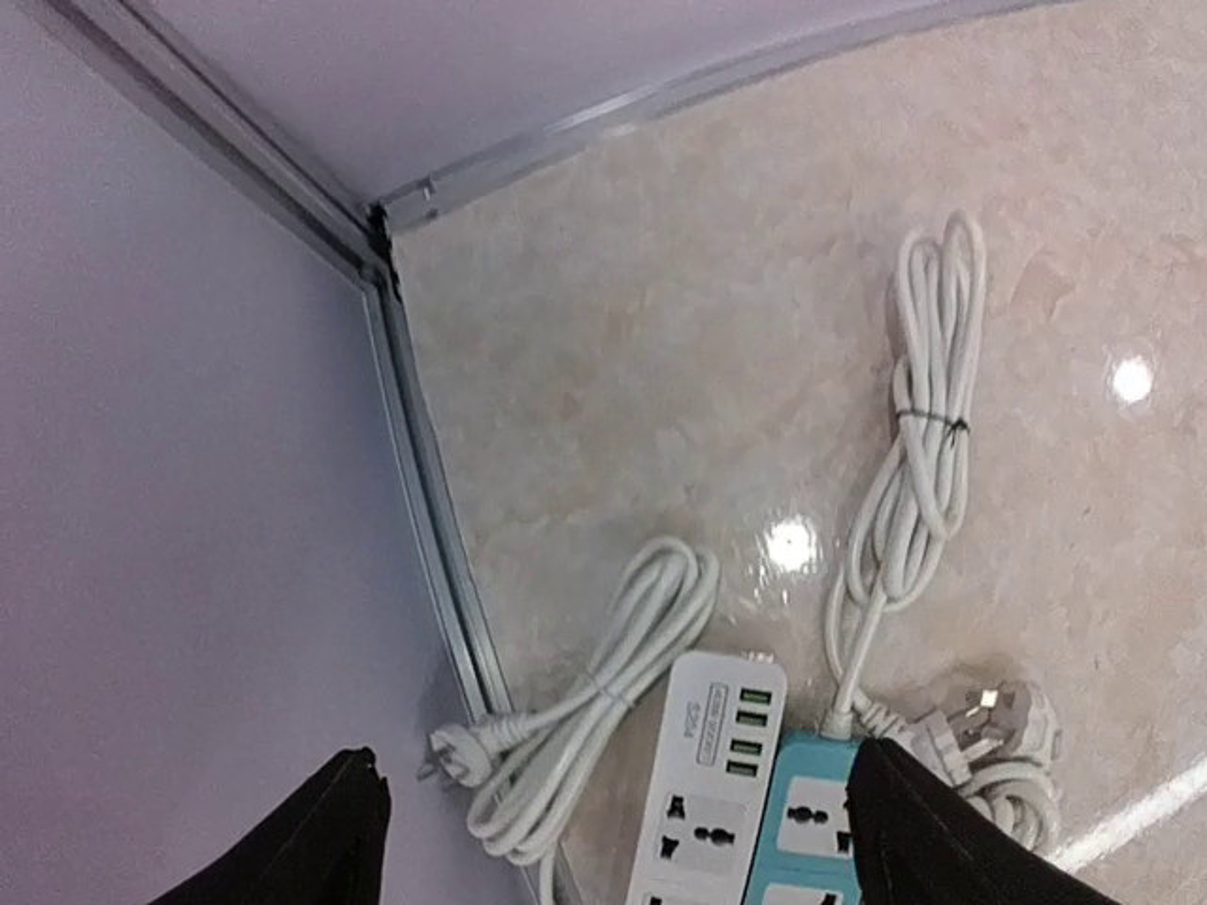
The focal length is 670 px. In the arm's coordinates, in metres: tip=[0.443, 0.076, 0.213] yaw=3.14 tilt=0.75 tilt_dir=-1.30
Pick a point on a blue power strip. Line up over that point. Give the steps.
Blue power strip: at (802, 866)
Spot straight below the gripper: (718, 684)
Gap right in the image ≈ 0.035 m
Gap up in the image ≈ -0.081 m
Image right, in the arm's axes = (cos(yaw), sin(yaw)) = (cos(3.14), sin(3.14)) = (-1.000, 0.002)
Image up, in the arm's axes = (-sin(yaw), cos(yaw)) = (-0.002, -1.000)
Move = gap right × image right + gap up × image up = 0.035 × (-1.000, 0.002) + (-0.081) × (-0.002, -1.000) = (-0.035, 0.081) m
Target = tip + move = (0.443, 0.076) + (-0.035, 0.081) = (0.408, 0.157) m
Distance to move = √((-0.035)² + 0.081²) = 0.088 m
Lined up before the move (within 0.02 m)? 0.088 ≥ 0.02, so no
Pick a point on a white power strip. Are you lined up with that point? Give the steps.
White power strip: at (719, 736)
Spot straight below the gripper: (718, 684)
Gap right in the image ≈ 0.000 m
Gap up in the image ≈ -0.022 m
Image right, in the arm's axes = (cos(yaw), sin(yaw)) = (cos(3.14), sin(3.14)) = (-1.000, 0.002)
Image up, in the arm's axes = (-sin(yaw), cos(yaw)) = (-0.002, -1.000)
Move = gap right × image right + gap up × image up = 0.000 × (-1.000, 0.002) + (-0.022) × (-0.002, -1.000) = (0.000, 0.022) m
Target = tip + move = (0.443, 0.076) + (0.000, 0.022) = (0.443, 0.098) m
Distance to move = √(0.000² + 0.022²) = 0.022 m
Lined up (within 0.02 m)? 0.022 ≥ 0.02, so no
